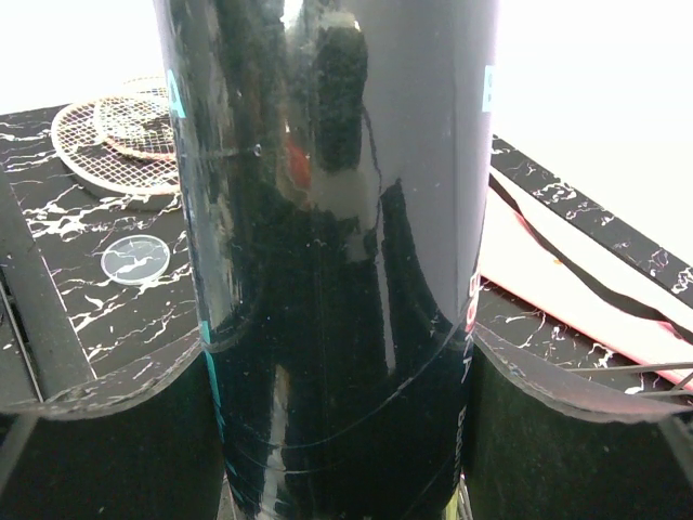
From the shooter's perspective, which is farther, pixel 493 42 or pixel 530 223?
pixel 530 223

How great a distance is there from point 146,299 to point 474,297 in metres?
0.400

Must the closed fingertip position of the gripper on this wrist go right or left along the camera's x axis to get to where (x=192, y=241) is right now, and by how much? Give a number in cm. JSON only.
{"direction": "left", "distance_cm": 2.9}

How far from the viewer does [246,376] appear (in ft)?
0.277

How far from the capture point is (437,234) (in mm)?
76

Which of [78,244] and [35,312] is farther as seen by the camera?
[78,244]

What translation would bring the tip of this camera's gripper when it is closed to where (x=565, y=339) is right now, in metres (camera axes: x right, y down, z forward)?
(0.242, 0.064, 0.322)

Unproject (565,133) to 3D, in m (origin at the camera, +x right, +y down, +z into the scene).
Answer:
(0.342, -0.208, 0.668)

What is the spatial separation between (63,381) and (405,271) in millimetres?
396

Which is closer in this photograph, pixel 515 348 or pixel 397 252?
pixel 397 252

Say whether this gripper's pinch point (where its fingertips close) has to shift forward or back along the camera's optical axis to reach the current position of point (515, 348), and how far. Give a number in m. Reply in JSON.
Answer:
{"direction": "back", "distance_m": 0.048}

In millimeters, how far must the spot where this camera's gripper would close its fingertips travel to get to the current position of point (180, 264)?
354

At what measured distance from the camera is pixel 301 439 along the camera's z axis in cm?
8.6

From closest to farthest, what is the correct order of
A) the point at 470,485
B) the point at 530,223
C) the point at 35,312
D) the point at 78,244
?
the point at 470,485, the point at 35,312, the point at 78,244, the point at 530,223

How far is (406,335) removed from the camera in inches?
3.17

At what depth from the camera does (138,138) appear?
572 millimetres

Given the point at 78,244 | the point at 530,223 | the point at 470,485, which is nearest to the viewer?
the point at 470,485

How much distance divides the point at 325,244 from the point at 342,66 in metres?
0.027

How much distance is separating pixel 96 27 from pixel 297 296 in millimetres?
741

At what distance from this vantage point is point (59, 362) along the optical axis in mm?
371

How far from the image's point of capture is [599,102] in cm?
61.2

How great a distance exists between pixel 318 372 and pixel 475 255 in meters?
0.039

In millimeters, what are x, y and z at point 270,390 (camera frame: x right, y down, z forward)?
(-16, 25, 83)

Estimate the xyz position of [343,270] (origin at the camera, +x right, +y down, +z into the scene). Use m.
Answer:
(-0.001, 0.001, 0.073)

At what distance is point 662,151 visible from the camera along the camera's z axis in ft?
1.890

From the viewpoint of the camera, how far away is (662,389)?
17.57 inches
